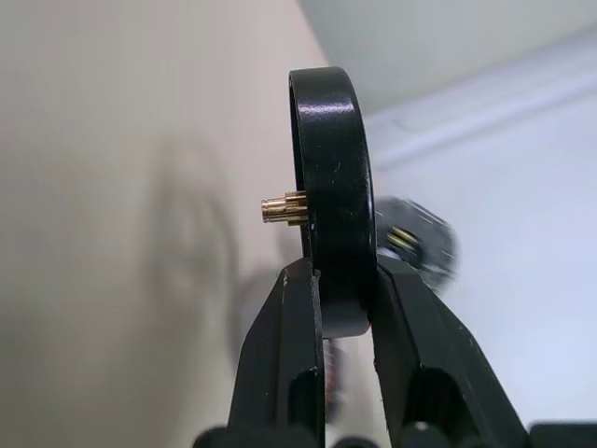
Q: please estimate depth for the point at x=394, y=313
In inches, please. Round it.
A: 3 inches
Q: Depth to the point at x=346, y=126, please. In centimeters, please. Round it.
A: 9 centimeters
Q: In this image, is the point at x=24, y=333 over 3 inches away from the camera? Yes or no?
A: Yes
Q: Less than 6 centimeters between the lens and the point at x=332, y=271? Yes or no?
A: No
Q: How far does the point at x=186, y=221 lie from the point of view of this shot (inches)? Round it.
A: 7 inches
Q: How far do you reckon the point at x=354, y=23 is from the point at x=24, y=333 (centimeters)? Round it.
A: 93 centimeters
